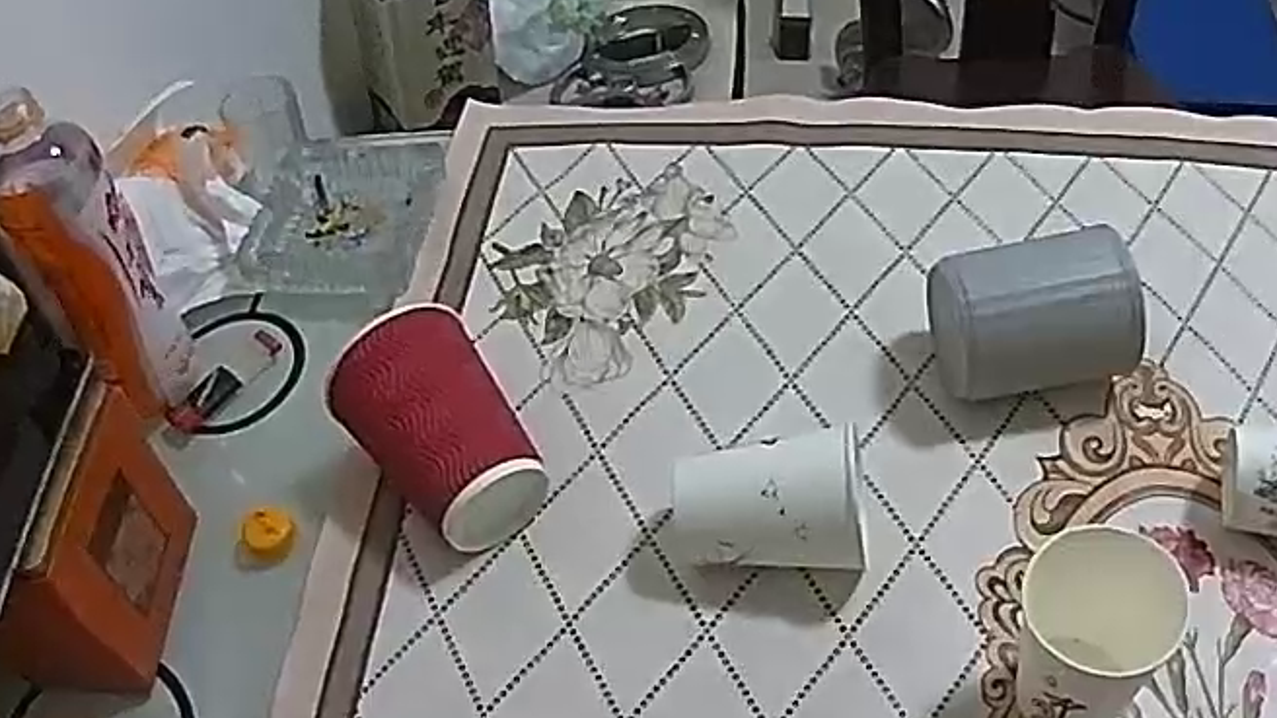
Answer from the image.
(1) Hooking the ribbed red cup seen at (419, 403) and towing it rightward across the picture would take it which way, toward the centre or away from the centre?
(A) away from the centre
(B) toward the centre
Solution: B
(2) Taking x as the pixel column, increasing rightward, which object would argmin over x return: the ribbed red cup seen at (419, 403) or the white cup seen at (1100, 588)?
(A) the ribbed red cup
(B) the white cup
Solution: A
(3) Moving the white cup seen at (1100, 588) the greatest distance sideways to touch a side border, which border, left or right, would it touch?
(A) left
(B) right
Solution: A
